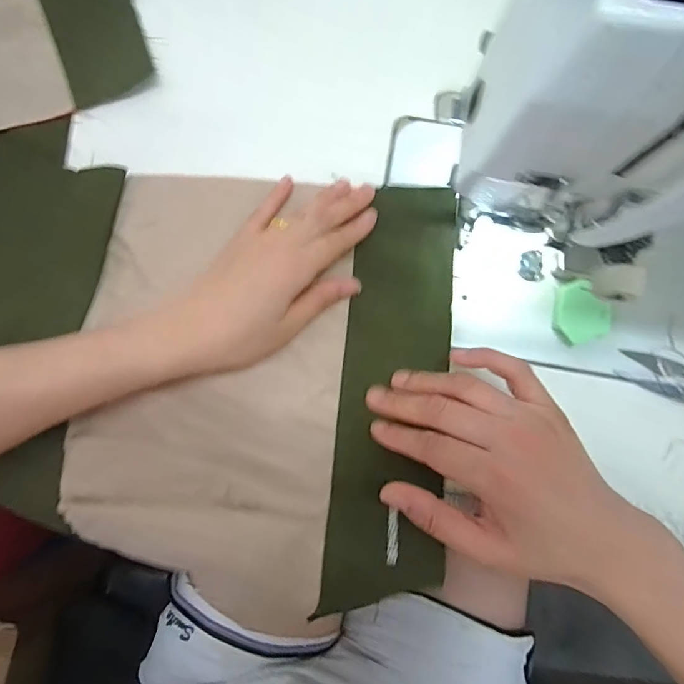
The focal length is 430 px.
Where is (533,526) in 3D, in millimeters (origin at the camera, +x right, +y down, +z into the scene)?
(98, 94, 244)

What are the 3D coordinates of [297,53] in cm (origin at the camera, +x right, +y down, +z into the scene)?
(-4.7, -30.0, 42.1)

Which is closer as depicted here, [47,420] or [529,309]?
[47,420]

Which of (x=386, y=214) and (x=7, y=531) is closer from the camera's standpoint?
(x=386, y=214)

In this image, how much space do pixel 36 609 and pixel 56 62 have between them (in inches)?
23.12

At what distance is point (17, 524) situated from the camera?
1.620 feet

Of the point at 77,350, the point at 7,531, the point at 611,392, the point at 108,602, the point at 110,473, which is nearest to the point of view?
the point at 77,350

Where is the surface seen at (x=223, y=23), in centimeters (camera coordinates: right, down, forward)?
(-11.0, -29.5, 36.7)

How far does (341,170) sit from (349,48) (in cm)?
12.6

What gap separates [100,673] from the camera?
52.2 cm

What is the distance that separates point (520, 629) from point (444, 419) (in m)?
0.328

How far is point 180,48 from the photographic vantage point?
0.353 metres

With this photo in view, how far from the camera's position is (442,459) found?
0.261m

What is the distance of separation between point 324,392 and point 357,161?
0.319 meters

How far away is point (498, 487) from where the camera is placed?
247 mm

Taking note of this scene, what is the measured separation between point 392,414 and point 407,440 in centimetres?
1.9

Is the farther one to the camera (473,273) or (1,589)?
(1,589)

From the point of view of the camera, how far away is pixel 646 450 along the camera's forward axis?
314mm

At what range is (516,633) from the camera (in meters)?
0.460

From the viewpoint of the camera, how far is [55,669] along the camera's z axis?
0.503 meters

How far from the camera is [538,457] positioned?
0.798 ft

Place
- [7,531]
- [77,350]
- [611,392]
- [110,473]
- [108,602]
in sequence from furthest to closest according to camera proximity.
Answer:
[108,602], [7,531], [611,392], [110,473], [77,350]
